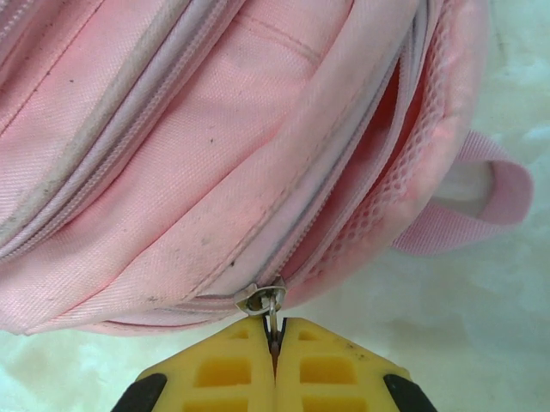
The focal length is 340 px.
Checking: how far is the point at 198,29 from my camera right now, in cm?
7.3 cm
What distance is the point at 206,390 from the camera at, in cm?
5.8 cm
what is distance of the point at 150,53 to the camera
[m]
0.070 m
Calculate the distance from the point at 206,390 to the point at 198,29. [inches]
2.8 in
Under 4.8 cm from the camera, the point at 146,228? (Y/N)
N
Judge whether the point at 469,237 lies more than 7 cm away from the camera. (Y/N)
Y
